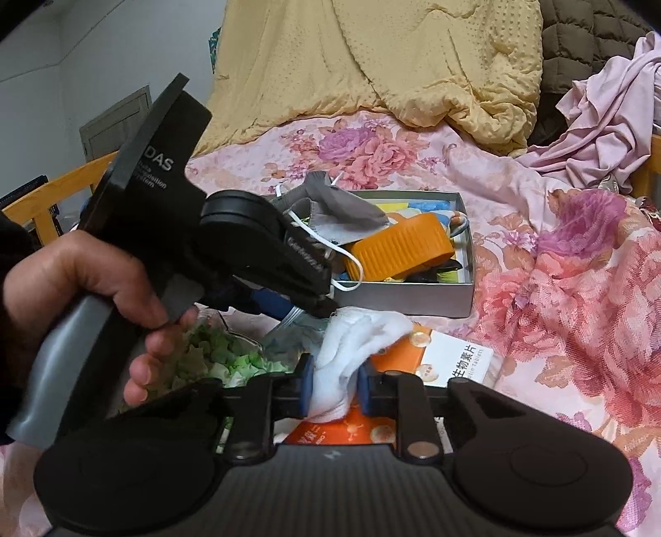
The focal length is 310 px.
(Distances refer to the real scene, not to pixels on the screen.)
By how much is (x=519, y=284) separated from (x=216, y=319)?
279 mm

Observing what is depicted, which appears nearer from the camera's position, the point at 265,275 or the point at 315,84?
the point at 265,275

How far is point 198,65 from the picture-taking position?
109.5 cm

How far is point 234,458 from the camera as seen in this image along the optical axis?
0.174 ft

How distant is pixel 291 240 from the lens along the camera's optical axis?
152 millimetres

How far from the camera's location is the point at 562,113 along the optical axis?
415mm

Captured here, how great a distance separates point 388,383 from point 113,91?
2232 mm

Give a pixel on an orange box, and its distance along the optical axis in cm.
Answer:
(455, 355), 17.9 cm

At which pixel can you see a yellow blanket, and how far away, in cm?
(372, 62), 68.7 cm

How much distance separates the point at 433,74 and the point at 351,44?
27.9 centimetres

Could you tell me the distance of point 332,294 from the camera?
0.849ft

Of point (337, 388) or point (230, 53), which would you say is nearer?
point (337, 388)

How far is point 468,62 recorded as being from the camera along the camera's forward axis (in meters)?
0.597

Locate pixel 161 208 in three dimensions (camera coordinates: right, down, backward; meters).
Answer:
(-0.072, -0.033, -0.110)

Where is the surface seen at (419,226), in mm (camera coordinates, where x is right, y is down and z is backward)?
(73, -51, -250)

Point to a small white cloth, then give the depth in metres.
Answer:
(351, 351), 0.133 metres

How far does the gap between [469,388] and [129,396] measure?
14.2 centimetres

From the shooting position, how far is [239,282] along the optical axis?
177 millimetres

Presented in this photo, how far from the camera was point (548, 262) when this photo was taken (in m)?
0.243

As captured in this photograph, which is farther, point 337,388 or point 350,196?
point 350,196
